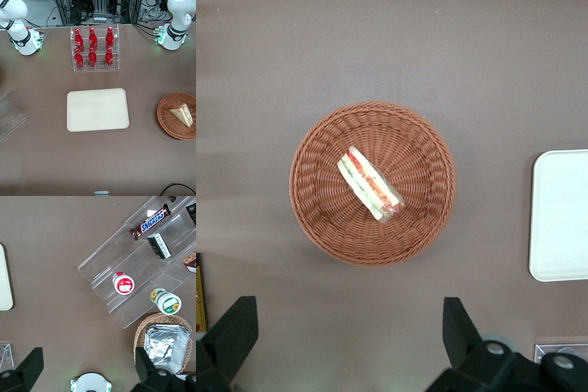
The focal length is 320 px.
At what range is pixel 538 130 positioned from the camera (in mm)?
617

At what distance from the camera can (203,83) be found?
0.559 meters

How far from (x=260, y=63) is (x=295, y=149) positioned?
16.5 centimetres

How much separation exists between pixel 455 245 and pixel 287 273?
0.345 meters

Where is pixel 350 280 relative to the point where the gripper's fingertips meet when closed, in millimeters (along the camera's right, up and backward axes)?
(-64, -118, -479)

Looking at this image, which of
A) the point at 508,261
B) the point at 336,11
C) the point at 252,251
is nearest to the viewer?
the point at 336,11

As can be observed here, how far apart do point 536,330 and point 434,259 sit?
10.91 inches

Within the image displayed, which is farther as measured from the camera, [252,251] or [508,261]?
[508,261]

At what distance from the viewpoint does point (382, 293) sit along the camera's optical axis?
650 mm

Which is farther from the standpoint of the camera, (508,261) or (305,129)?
(508,261)

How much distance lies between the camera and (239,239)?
2.005ft

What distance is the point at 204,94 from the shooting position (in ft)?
1.847

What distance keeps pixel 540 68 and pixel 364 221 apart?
43.4 centimetres

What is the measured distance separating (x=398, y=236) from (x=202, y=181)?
391mm

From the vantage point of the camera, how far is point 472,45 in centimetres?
58.3

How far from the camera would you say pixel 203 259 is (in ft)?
2.011

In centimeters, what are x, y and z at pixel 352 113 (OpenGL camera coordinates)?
(-6.8, 13.9, -53.7)

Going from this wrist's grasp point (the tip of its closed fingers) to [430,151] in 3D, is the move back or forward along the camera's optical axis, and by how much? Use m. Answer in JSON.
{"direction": "forward", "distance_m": 0.413}

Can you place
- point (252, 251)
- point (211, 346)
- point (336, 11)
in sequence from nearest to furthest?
point (211, 346)
point (336, 11)
point (252, 251)

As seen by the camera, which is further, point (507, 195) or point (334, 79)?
point (507, 195)

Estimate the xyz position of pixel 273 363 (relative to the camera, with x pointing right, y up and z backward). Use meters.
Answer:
(-0.256, -0.361, -0.661)

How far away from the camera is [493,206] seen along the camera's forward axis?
63.6 cm

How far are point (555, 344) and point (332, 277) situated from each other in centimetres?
50.5

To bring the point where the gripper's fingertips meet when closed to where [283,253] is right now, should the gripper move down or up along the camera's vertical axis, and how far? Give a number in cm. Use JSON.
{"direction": "down", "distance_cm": 5.9}

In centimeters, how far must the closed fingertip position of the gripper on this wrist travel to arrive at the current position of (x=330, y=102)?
48.6

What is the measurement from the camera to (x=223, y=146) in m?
0.580

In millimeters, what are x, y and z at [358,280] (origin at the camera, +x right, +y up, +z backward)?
(-70, -173, -642)
